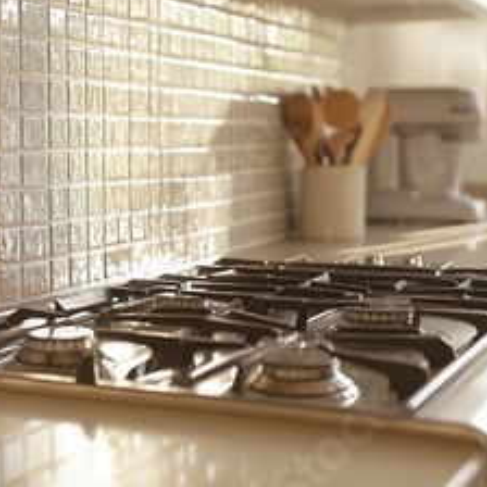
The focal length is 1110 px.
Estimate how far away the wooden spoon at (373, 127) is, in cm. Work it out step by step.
Edge pixels: (381, 89), (365, 165)
Real span across the line of sight ≈ 14.8 cm
Span in pixels = √((381 - 365)² + (165 - 89)²) = 78 px
Distance = focal length × real span / span in pixels = 1110 × 14.8 / 78 = 210.6 cm
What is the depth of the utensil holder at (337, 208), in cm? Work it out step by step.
Edge pixels: (333, 166), (333, 241)
Real span across the line of sight ≈ 13.9 cm
Span in pixels = 241 - 166 = 75 px
Distance = focal length × real span / span in pixels = 1110 × 13.9 / 75 = 205.7 cm
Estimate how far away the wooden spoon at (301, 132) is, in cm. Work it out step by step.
Edge pixels: (295, 93), (313, 166)
Real span across the line of sight ≈ 13.8 cm
Span in pixels = √((313 - 295)² + (166 - 93)²) = 75 px
Distance = focal length × real span / span in pixels = 1110 × 13.8 / 75 = 204.2 cm
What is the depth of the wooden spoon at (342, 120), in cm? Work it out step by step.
Edge pixels: (341, 89), (341, 164)
Real span across the line of sight ≈ 13.9 cm
Span in pixels = 164 - 89 = 75 px
Distance = focal length × real span / span in pixels = 1110 × 13.9 / 75 = 205.7 cm
